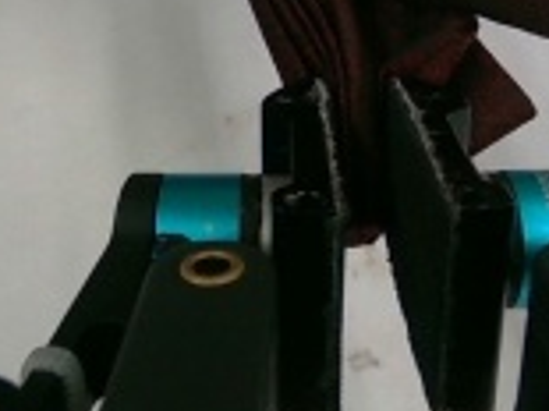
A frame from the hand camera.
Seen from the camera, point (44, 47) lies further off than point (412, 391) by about 0.099 metres.
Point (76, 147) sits 0.288 metres from the camera.
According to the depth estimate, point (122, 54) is 0.307 metres from the camera.
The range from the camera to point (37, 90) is 0.307 metres.
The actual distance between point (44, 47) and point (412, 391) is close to 0.204 metres.
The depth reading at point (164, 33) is 0.308 metres.
